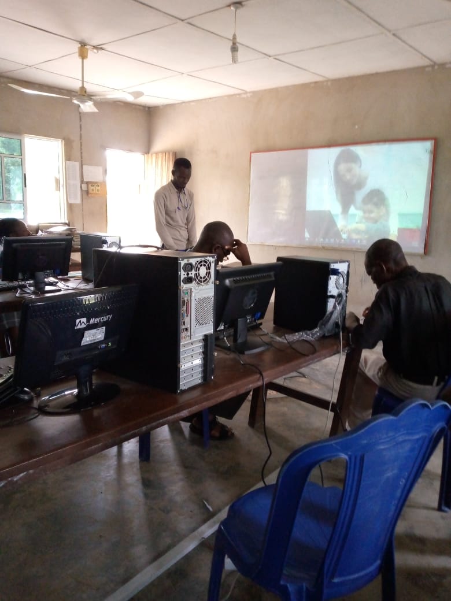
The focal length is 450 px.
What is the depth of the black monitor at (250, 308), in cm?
188.3
